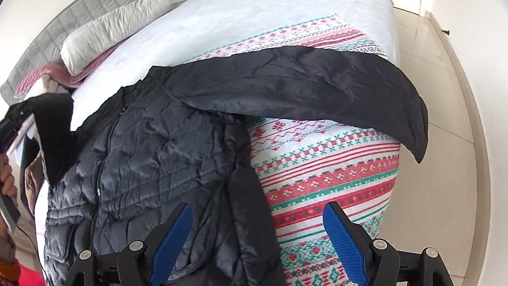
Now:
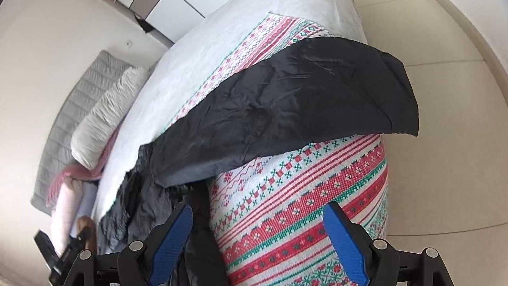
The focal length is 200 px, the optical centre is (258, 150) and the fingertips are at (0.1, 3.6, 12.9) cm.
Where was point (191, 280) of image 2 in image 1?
[236, 214]
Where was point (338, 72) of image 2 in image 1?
[395, 91]
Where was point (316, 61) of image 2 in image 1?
[382, 75]
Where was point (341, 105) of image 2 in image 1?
[394, 114]
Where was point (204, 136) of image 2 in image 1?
[268, 80]
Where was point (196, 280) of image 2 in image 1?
[244, 214]
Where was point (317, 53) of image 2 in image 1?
[383, 70]
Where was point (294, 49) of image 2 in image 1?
[365, 56]
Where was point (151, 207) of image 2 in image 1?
[167, 126]
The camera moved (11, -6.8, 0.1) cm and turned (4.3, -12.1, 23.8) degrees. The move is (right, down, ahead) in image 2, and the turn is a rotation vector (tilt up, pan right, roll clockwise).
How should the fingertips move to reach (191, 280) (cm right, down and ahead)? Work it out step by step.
Match in image 1: (236, 214)
Lens distortion: too large to triangulate
Depth ≈ 16.5 cm
Right of the camera ≈ -6.9 cm
Down from the camera ≈ 13.3 cm
Offset = (right, down, depth) - fingertips = (-6.9, 13.3, 16.5) - (0.1, 3.6, 12.9) = (-7.0, 9.7, 3.6) cm
Would the fingertips close on that exact spot? no
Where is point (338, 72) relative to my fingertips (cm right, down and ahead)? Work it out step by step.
Match in image 1: (395, 91)
Lens distortion: too large to triangulate
Depth ≈ 20.8 cm
Right of the camera ≈ 9.4 cm
Down from the camera ≈ -9.1 cm
Offset = (right, down, depth) - fingertips = (9.4, -9.1, 20.8) - (0.1, 3.6, 12.9) = (9.3, -12.7, 7.9) cm
Would the fingertips close on that exact spot? no
